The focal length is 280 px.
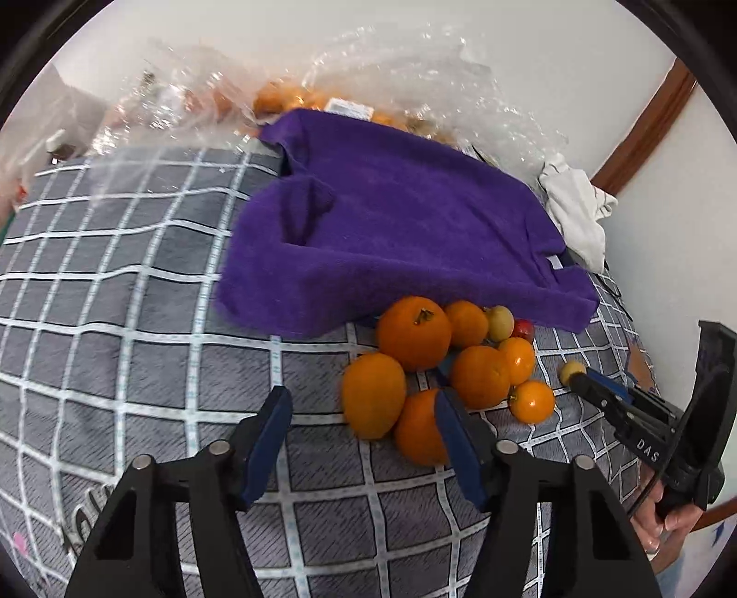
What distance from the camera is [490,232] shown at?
0.884ft

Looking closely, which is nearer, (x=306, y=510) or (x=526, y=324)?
(x=306, y=510)

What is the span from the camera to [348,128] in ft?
0.795

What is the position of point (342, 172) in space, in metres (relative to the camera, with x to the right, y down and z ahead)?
(-0.020, -0.134, 0.233)

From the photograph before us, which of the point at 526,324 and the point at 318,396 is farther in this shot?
the point at 526,324

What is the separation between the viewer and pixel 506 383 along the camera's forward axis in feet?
0.499

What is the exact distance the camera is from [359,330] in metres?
0.165

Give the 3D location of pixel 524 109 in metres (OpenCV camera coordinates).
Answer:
(0.253, -0.332, 0.299)

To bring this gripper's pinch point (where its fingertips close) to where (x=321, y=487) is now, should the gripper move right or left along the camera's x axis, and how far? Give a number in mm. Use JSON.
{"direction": "left", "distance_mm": 20}

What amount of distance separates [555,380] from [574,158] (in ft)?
1.925

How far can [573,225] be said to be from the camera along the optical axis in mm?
328

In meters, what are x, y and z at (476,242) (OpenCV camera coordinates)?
(0.109, -0.074, 0.250)

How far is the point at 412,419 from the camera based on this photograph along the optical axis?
125 mm

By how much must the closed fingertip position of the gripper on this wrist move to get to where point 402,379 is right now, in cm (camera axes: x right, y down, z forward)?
(1.9, -0.6, 0.2)

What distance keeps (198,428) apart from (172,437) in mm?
15

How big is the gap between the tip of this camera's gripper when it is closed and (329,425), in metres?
0.024

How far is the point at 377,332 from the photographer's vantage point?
6.14 inches

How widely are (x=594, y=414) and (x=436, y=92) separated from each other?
464 millimetres

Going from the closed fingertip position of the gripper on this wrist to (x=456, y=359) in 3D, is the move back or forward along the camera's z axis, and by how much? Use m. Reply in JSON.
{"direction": "forward", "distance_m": 0.033}

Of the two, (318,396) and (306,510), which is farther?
(318,396)

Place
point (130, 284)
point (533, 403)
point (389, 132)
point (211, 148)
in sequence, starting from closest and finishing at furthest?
point (130, 284) < point (533, 403) < point (211, 148) < point (389, 132)

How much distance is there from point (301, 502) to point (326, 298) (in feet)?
0.336

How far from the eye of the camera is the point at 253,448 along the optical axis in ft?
0.228

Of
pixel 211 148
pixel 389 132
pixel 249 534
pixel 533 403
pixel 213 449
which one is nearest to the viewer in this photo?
pixel 213 449

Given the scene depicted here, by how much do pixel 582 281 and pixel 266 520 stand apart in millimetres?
363

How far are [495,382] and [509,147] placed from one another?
1.418 ft

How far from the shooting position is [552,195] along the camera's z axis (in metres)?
0.364
